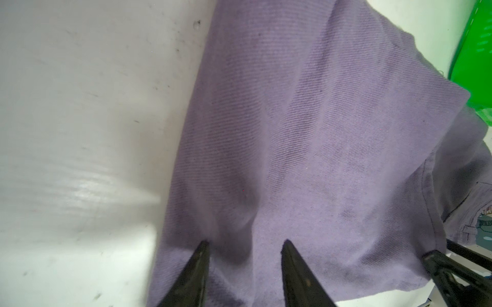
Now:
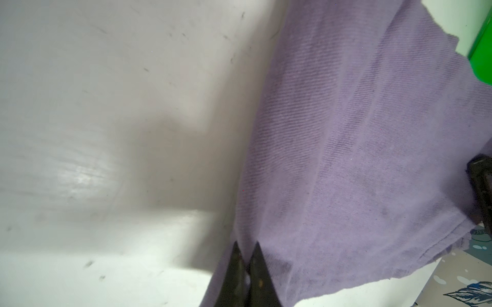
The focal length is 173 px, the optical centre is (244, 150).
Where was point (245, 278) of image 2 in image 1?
on the gripper
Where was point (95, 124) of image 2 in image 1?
[97, 176]
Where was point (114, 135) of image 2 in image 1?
[114, 182]
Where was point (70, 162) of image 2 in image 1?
[77, 210]
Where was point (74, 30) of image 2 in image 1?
[74, 102]
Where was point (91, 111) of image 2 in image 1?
[93, 165]
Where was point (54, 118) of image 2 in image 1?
[62, 176]
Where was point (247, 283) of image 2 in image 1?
on the gripper
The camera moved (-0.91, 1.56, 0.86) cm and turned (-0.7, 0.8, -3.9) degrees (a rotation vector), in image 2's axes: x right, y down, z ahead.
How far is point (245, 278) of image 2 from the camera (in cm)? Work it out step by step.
Same point in image 1: it moves with the camera, so can't triangulate
Depth ≈ 7.2 cm
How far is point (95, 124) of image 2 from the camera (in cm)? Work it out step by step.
Same point in image 1: (97, 176)
Lens distortion: small
Without the rotation = (97, 176) rotated by (0.7, -0.8, 3.9) degrees = (92, 164)
Parallax in y = 164 - 124 = 40 px
Pixels from centre = 164 - 150 = 14 px
Depth = (focal length · move down - pixels from centre · move ahead) / parallax = (173 · 1.56 - 14 · 0.86) / 40 = (269.88 - 12.04) / 40 = 257.84 / 40 = 6.4 cm
